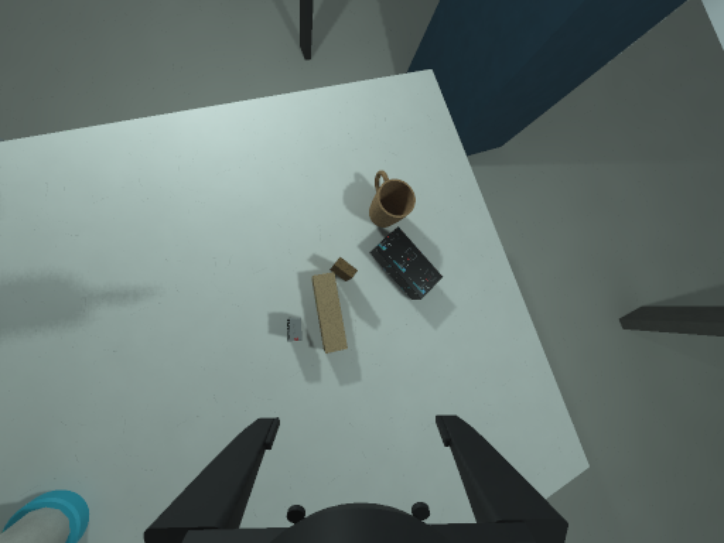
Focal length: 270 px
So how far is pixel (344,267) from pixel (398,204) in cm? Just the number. 19.0
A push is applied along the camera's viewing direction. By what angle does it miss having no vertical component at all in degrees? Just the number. 75
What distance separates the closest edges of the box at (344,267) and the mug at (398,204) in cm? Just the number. 11.0
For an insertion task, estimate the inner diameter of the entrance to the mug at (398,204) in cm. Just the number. 6.5
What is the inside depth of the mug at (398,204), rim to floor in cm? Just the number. 7.7
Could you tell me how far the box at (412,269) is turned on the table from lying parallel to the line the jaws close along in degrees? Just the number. 47
